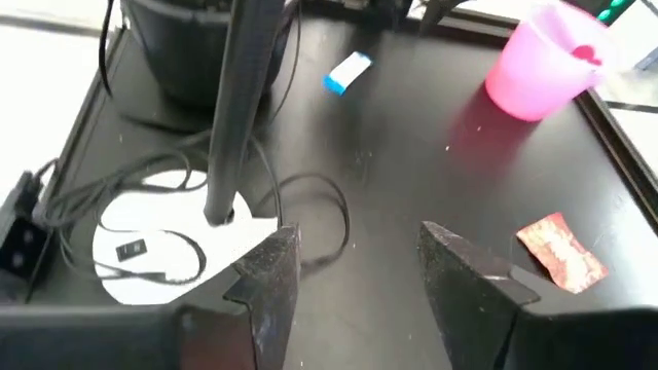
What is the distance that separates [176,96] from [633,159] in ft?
2.12

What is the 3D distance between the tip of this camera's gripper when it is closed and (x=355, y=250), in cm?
23.1

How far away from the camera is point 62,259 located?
0.870 feet

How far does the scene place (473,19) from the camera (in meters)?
0.63

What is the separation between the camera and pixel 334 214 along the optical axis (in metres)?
0.35

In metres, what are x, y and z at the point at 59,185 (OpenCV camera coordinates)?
(-0.243, 0.002, 0.298)

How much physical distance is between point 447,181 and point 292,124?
203 millimetres

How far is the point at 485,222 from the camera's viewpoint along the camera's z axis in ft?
1.28

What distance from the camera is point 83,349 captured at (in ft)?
0.11

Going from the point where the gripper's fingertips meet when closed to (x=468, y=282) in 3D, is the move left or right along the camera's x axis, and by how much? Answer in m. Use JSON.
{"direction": "right", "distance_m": 0.021}

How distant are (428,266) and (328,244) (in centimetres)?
23.9

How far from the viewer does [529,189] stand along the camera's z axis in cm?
43.7

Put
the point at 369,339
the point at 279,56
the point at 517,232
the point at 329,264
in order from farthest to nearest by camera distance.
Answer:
the point at 517,232 > the point at 279,56 > the point at 329,264 > the point at 369,339

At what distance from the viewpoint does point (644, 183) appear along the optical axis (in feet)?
1.59

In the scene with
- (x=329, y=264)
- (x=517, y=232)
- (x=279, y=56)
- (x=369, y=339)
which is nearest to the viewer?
(x=369, y=339)

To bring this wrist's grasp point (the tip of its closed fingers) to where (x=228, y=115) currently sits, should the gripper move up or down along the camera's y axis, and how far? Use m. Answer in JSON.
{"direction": "up", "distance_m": 0.054}

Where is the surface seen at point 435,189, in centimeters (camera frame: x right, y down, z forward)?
(12.9, 0.8, 40.0)

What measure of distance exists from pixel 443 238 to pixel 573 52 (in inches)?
23.02

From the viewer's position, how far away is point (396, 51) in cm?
53.5

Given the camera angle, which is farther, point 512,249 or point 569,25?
point 569,25

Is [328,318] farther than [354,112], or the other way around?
[354,112]

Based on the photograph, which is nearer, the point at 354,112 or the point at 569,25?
the point at 354,112

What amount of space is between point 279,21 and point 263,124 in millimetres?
251

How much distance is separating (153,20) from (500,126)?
0.46 m

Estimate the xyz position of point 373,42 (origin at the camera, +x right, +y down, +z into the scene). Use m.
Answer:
(0.073, -0.226, 0.535)

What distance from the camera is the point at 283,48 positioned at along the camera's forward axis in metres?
0.35

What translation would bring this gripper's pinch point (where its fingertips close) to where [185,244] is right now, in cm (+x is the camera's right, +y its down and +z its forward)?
(-12.2, 2.9, 15.1)
